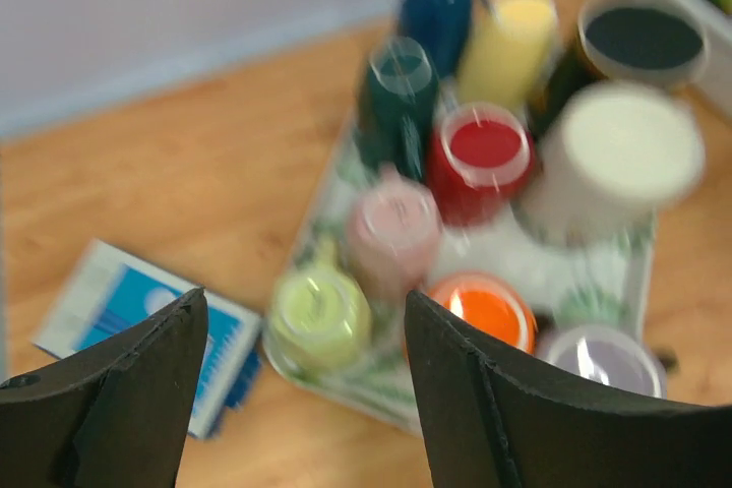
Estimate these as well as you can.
Relative to where the hand is now, is the green mug at pixel [398, 92] left or right? -> right
Operator question: is the pink mug at pixel [394, 223] to the gripper's left in this view? -> no
lateral delta fingertips to the red mug at pixel [482, 151]
I need it in inches. -> right by 5.7
Would moving the gripper 8 inches in its pointing direction leave it still before the pink mug at pixel [394, 223]? -> no
